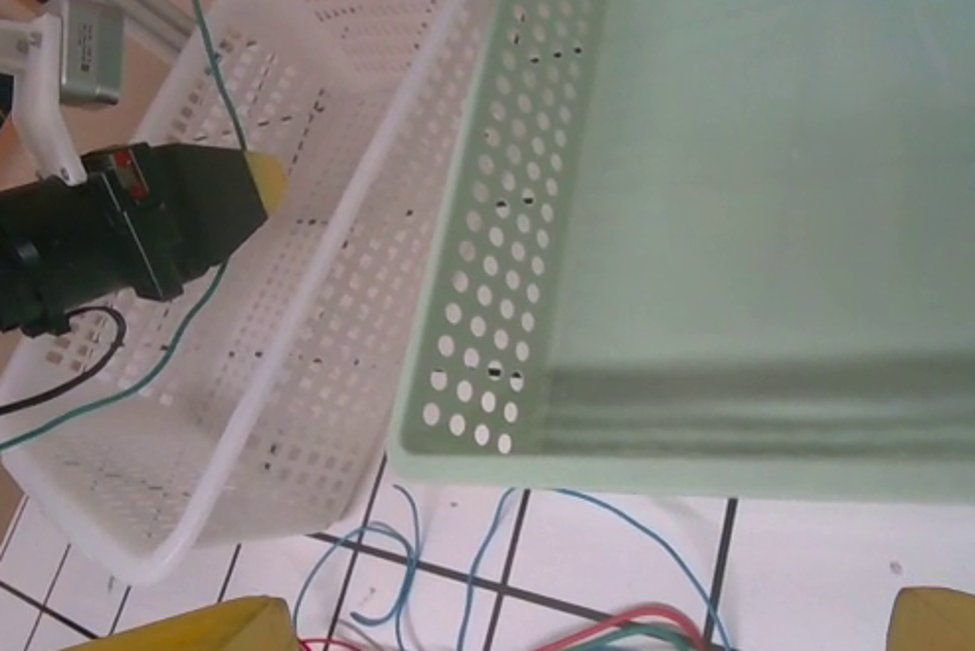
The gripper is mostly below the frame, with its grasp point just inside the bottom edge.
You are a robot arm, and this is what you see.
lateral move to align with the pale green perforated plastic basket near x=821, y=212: 10 cm right
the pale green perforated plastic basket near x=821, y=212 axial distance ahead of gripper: 25 cm
